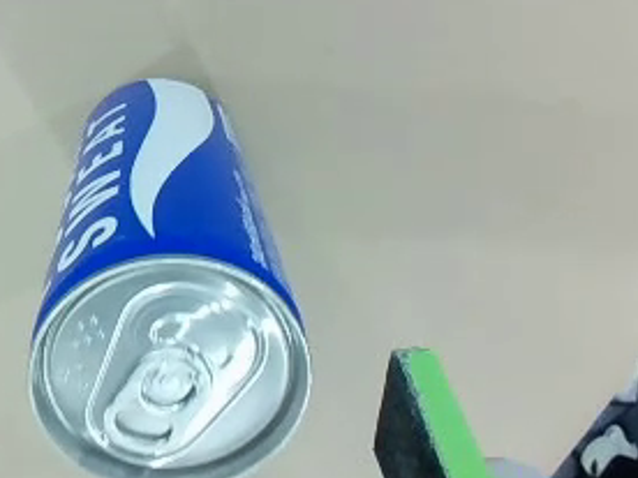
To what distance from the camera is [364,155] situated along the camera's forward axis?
0.28 meters

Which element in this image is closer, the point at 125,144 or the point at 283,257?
the point at 125,144

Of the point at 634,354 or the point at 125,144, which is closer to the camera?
the point at 125,144

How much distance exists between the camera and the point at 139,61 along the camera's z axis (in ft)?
0.83

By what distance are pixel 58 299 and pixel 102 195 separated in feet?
0.12

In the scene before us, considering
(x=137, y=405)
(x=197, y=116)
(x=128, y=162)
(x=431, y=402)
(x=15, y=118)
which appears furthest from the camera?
(x=15, y=118)

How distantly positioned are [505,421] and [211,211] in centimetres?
22.7

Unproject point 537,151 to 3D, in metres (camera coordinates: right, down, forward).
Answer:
(0.080, -0.030, 0.297)

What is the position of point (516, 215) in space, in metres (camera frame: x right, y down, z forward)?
(0.074, -0.008, 0.306)

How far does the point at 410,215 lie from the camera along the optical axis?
0.972 feet

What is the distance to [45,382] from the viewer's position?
0.15 meters

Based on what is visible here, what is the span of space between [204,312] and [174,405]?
0.83 inches

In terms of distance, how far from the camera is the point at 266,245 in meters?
0.17

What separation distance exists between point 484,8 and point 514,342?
13.4 cm

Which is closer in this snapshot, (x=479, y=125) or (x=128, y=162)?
(x=128, y=162)

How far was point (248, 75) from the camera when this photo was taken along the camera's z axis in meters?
0.26

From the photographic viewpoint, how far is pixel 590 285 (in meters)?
0.33

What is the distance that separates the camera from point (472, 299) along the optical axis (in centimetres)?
31.7

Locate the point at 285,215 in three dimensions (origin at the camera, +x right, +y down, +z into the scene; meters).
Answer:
(-0.011, -0.008, 0.286)

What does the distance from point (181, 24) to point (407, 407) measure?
166mm

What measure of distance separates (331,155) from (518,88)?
0.233 ft

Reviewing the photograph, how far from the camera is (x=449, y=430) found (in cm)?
11.7

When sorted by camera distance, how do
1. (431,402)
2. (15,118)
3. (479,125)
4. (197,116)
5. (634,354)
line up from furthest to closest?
(634,354)
(479,125)
(15,118)
(197,116)
(431,402)
